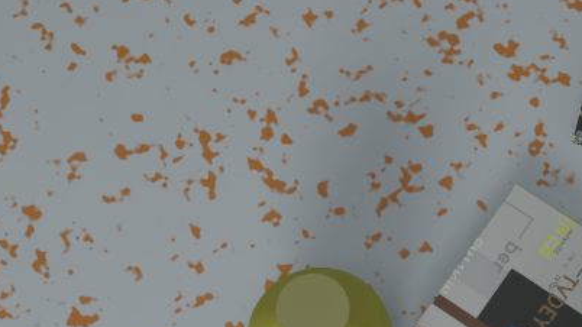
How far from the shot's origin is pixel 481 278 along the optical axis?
91.6cm

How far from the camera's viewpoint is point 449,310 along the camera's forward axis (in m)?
0.912

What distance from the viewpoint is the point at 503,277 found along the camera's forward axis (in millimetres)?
916

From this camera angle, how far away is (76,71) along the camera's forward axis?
0.997 metres

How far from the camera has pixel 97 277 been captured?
3.150 feet

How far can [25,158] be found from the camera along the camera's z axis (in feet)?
3.226

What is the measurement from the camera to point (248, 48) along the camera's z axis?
99.4 centimetres
